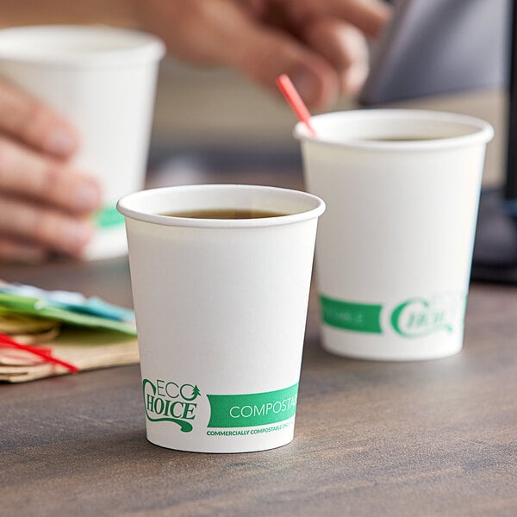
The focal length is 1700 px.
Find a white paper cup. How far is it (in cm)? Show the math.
Pixel: (221, 314)
Edge pixels: (219, 451), (221, 185)
Size in the image = √((221 − 219)² + (451 − 185)²) = 266 px
Physical size ≈ 9.9 cm
Distance = focal length × physical size / size in the image = 1700 × 9.9 / 266 = 63.3 cm
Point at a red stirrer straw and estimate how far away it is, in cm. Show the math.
Pixel: (295, 101)
Edge pixels: (280, 76), (314, 136)
Size in the image = √((314 − 280)² + (136 − 76)²) = 69 px
Physical size ≈ 3.0 cm
Distance = focal length × physical size / size in the image = 1700 × 3.0 / 69 = 73.9 cm
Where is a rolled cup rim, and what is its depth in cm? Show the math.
Pixel: (197, 222)
Edge pixels: (116, 207), (325, 207)
Size in the image = 325 − 116 = 209 px
Physical size ≈ 7.7 cm
Distance = focal length × physical size / size in the image = 1700 × 7.7 / 209 = 62.6 cm
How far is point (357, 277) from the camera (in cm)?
75.8
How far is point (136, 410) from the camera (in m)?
0.686
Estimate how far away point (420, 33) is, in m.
0.918
